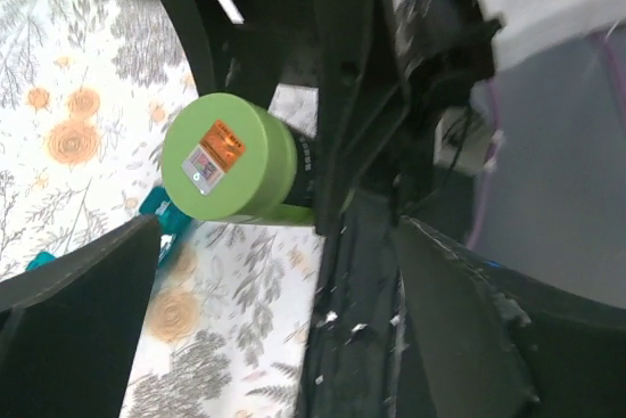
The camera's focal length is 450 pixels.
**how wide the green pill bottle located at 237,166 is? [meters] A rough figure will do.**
0.06 m

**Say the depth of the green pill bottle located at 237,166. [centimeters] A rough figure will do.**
16 cm

